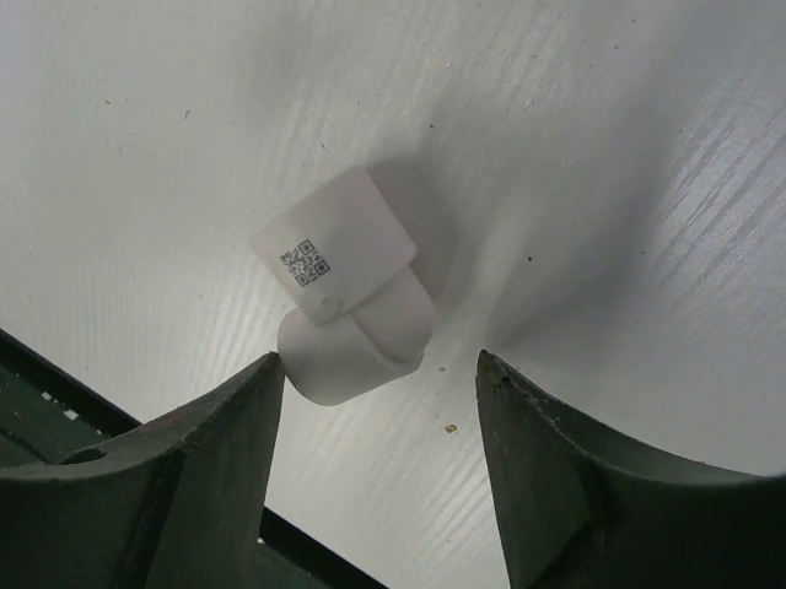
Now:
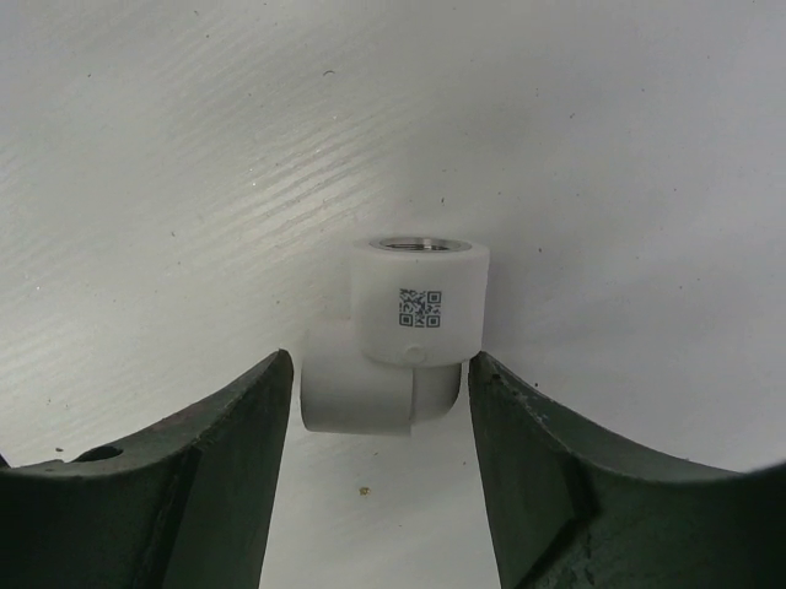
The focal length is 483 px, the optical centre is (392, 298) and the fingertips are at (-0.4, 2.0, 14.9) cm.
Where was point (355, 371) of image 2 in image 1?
[313, 338]
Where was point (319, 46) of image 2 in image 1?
[169, 99]
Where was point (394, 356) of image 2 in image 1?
[319, 312]
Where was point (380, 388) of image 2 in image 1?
[339, 344]
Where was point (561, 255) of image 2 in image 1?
[455, 117]
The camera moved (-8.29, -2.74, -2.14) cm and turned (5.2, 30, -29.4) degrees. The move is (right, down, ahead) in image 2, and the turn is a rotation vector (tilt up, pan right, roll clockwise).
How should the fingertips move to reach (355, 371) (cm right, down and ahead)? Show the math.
Same point in image 1: (313, 338)
Lens distortion: small
With the camera's turn undone = (313, 338) rotated by (-5.2, -30, 29.4) degrees = (-19, 264)
Shift in x = -19 - 355 = -374 px
Pixels from centre = -19 - 392 = -411 px
Depth = (focal length * move right - pixels from centre * move ahead) / shift = (483 * (-8.29) - (-411) * (-2.14)) / (-374) = (-4004.07 - 879.54) / (-374) = -4883.61 / (-374) = 13.1 cm
Right of the camera = (x - centre x) * depth / focal length = (355 - 392) * 13.1 / 483 = -1.0 cm
Down from the camera = (y - centre y) * depth / focal length = (371 - 298) * 13.1 / 483 = 2.0 cm
Offset = (right, down, depth) - fingertips = (-1.0, 2.0, 13.1) - (-0.4, 2.0, 14.9) = (-0.6, 0.0, -1.8) cm
If I closed now, would that point be between the fingertips? maybe
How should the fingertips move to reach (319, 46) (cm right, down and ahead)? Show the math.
Same point in image 1: (169, 99)
Lens distortion: small
With the camera's turn undone = (169, 99) rotated by (-5.2, -30, 29.4) degrees = (-37, -112)
Shift in x = -37 - 319 = -356 px
Pixels from centre = -37 - 392 = -429 px
Depth = (focal length * move right - pixels from centre * move ahead) / shift = (483 * (-8.29) - (-429) * (-2.14)) / (-356) = (-4004.07 - 918.06) / (-356) = -4922.13 / (-356) = 13.8 cm
Right of the camera = (x - centre x) * depth / focal length = (319 - 392) * 13.8 / 483 = -2.1 cm
Down from the camera = (y - centre y) * depth / focal length = (46 - 298) * 13.8 / 483 = -7.2 cm
Offset = (right, down, depth) - fingertips = (-2.1, -7.2, 13.8) - (-0.4, 2.0, 14.9) = (-1.7, -9.2, -1.1) cm
If I closed now, would that point be between the fingertips? no
